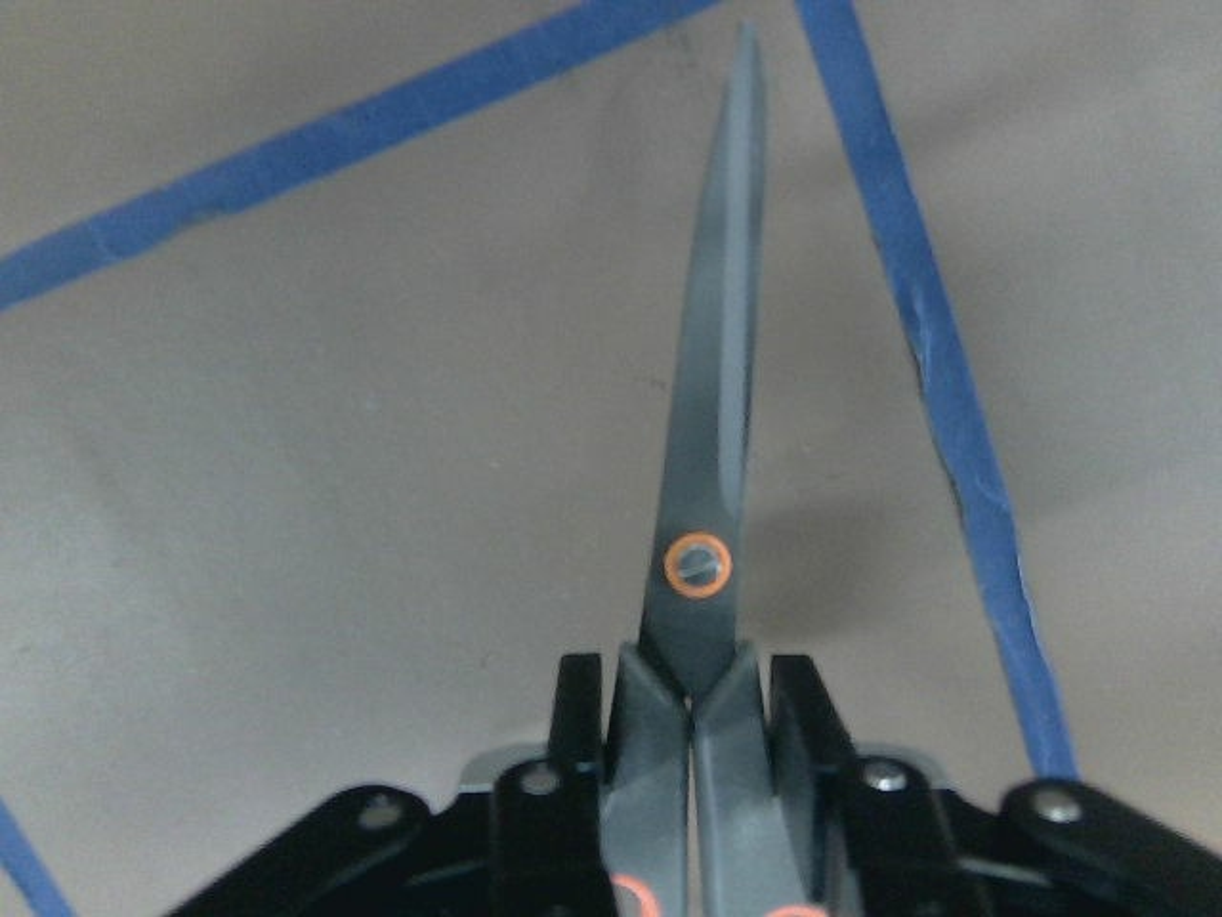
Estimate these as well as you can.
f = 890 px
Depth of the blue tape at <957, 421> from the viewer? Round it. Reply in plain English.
It's about 19 cm away.
